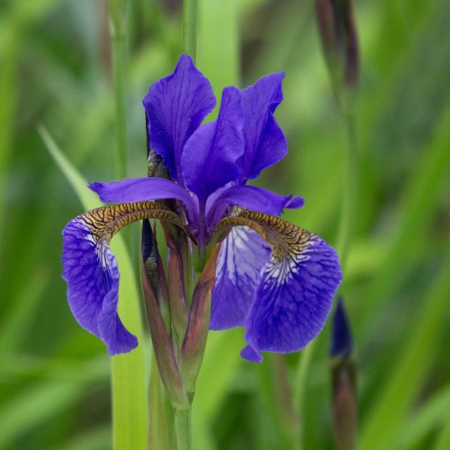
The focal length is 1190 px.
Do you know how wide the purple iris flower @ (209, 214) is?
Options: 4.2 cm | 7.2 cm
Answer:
7.2 cm
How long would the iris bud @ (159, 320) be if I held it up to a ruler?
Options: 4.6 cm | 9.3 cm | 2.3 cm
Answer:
4.6 cm
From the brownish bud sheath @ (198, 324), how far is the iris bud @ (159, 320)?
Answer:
1.0 cm.
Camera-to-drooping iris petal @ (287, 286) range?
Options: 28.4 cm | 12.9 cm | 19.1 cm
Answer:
28.4 cm
